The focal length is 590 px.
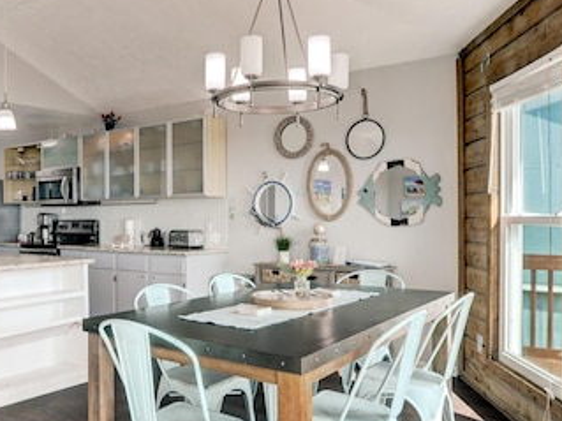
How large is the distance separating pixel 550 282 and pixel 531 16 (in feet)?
4.94

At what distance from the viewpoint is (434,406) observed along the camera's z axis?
2742mm

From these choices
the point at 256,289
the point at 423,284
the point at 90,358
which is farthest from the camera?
the point at 423,284

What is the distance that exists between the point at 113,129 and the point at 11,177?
1953 millimetres

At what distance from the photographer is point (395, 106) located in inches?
191

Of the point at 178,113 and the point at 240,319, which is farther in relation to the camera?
the point at 178,113

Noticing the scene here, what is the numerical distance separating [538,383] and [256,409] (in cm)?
157

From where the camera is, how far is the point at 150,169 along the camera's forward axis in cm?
588

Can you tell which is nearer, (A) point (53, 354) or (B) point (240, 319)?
(B) point (240, 319)

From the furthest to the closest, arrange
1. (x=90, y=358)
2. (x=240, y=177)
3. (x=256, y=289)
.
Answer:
(x=240, y=177) > (x=256, y=289) > (x=90, y=358)

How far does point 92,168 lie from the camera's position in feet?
20.8

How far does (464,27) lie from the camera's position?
13.6 ft

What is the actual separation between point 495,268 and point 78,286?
2854mm

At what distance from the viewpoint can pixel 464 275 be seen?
451cm

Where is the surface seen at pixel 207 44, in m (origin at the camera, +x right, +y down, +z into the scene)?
(-0.63, -1.38, 4.85)

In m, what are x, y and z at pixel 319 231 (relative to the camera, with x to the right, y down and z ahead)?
(0.30, 0.18, 5.03)

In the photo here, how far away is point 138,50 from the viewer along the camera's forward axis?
512 cm

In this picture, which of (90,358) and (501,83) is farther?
(501,83)

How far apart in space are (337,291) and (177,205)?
2.88m

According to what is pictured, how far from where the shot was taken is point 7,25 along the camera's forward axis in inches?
197

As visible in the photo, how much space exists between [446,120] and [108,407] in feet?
10.9

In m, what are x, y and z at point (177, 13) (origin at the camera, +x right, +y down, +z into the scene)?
(-0.83, -1.56, 4.55)

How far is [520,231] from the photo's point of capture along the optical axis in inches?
155
